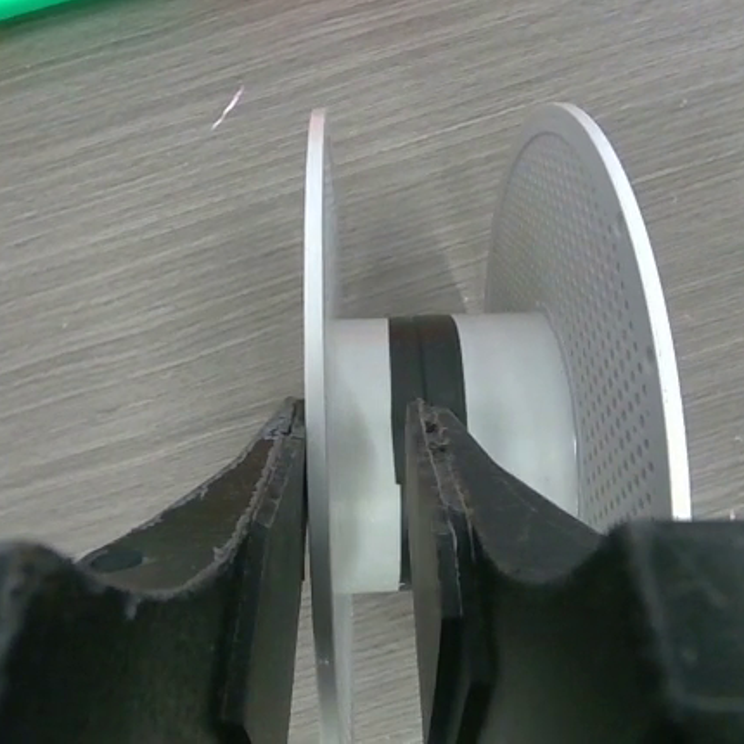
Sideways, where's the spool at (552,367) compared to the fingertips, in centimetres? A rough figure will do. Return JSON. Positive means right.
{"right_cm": 5}
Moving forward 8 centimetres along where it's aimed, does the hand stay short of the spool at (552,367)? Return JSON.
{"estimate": false}
